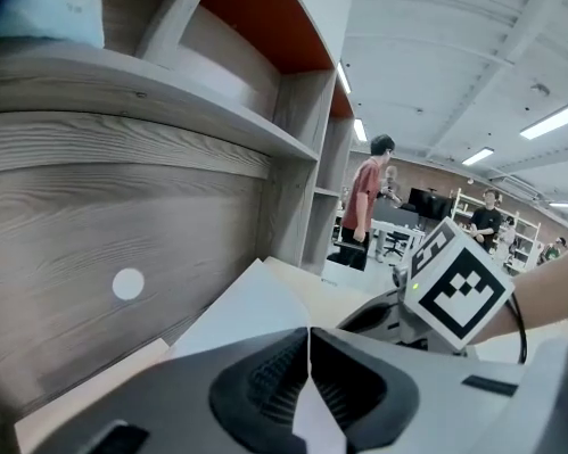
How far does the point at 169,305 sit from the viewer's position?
271 millimetres

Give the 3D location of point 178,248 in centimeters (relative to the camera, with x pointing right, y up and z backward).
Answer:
(-18.3, -3.4, -27.7)

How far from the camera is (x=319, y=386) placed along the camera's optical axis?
80mm

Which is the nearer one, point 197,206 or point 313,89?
point 197,206

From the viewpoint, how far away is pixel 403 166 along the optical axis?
148.73 inches

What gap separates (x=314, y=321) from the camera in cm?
27.9

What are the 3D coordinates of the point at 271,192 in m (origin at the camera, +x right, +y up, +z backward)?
(-0.031, 0.083, -0.415)

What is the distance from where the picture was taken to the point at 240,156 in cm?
32.5

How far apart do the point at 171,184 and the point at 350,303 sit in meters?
0.384

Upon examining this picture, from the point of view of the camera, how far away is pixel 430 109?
197.2cm

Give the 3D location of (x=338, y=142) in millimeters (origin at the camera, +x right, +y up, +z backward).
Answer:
(178, 292, -540)

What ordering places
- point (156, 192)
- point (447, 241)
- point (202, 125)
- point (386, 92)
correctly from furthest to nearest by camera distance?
1. point (386, 92)
2. point (156, 192)
3. point (202, 125)
4. point (447, 241)

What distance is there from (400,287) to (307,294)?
0.218 metres

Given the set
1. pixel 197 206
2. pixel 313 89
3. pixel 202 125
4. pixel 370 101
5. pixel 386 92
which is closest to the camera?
pixel 202 125

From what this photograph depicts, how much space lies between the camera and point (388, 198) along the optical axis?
7.716 ft

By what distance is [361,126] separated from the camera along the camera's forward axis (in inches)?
119.42

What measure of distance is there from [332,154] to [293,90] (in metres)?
0.262

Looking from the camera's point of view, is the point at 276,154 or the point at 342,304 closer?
the point at 342,304

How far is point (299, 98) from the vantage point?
1.130 feet

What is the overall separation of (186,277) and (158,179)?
178 mm

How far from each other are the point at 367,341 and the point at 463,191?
5468 millimetres

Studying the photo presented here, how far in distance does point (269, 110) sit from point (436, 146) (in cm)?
454.5
